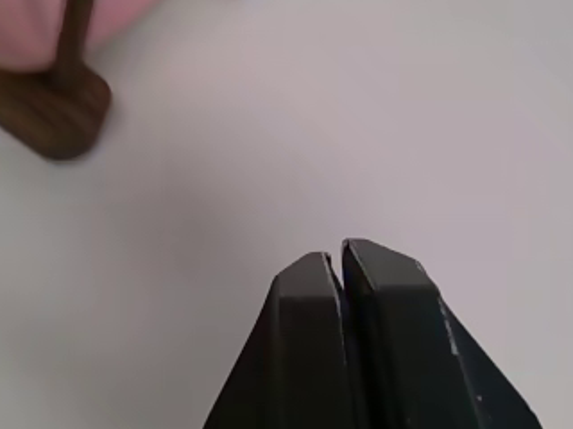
### farther from camera: pixel (294, 0) or pixel (367, 388)?
Pixel (294, 0).

### Based on this photo, what's the distance between pixel (9, 52) and pixel (348, 367)? A rough figure will do.
Close to 14 centimeters.

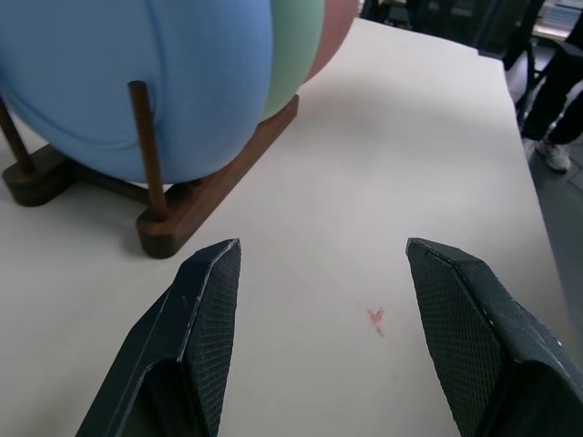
### farther from camera: pixel (109, 172) or pixel (249, 166)?
Pixel (249, 166).

### Based on this photo, what's the distance between pixel (212, 216) and pixel (137, 158)? A rough figure will do.
Close to 6 centimeters.

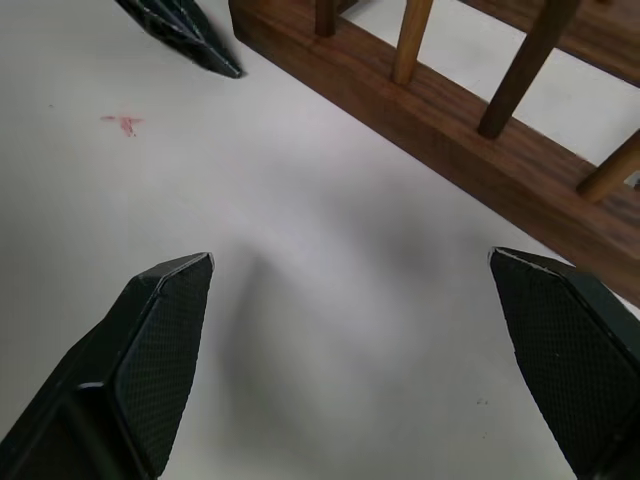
### farther from camera: pixel (470, 210) or pixel (248, 77)?
Pixel (248, 77).

### Based on this photo, what's the distance between pixel (342, 193) and pixel (325, 247)? A rough figure will do.
Close to 2 centimeters.

